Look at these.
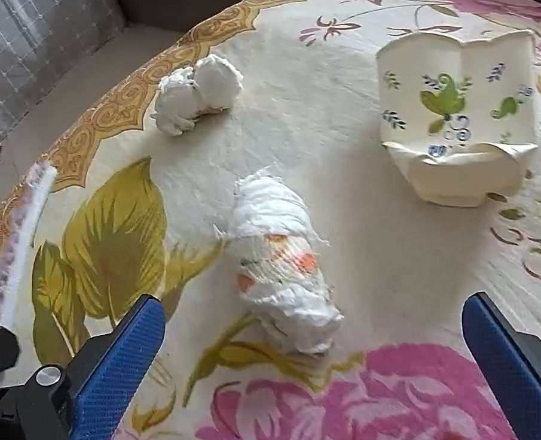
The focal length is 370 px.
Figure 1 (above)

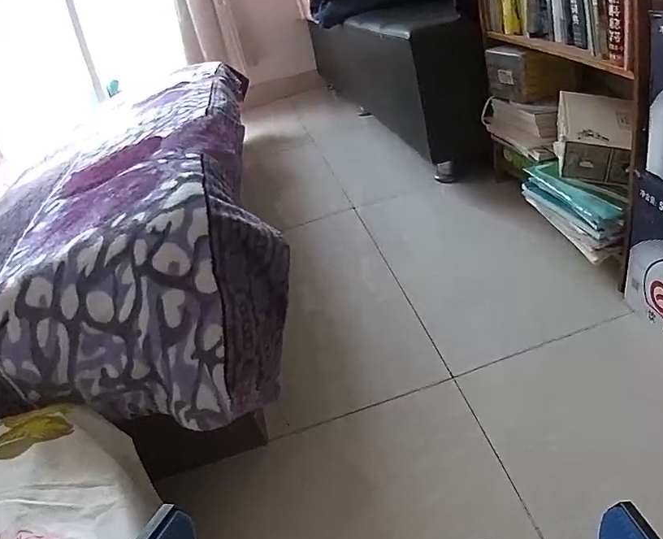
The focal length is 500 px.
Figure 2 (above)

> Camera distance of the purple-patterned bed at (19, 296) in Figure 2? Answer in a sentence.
Its depth is about 48.2cm.
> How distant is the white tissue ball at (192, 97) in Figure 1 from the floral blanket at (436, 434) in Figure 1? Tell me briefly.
approx 22.1cm
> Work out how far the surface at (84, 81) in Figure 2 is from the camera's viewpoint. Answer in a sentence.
Its depth is about 223.3cm.
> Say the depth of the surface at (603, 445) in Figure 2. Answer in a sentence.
It's about 52.5cm away.
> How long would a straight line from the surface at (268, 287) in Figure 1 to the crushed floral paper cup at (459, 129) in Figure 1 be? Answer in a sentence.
My estimate is 10.6cm.
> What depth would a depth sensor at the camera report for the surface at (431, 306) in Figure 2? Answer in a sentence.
I'd say 82.5cm.
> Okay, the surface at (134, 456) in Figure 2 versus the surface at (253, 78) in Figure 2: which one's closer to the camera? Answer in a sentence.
The surface at (134, 456) in Figure 2 is closer to the camera.
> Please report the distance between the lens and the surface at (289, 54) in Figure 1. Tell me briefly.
About 24.2cm.
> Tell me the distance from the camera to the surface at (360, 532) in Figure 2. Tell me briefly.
52.1cm from the camera.
